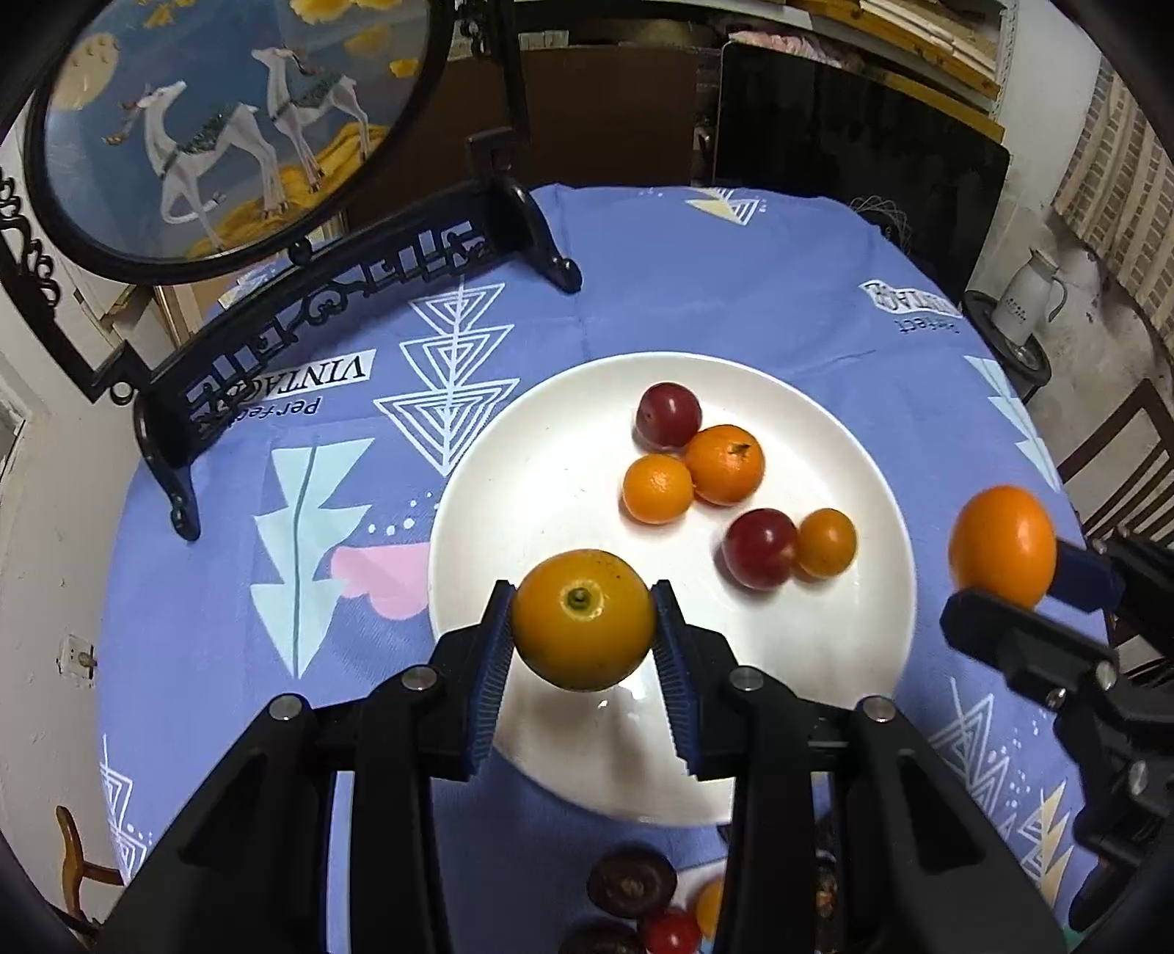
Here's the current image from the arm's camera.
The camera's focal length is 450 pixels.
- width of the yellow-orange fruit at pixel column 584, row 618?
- 3.3 cm
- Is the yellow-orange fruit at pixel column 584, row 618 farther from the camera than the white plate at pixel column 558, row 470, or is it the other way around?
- The white plate
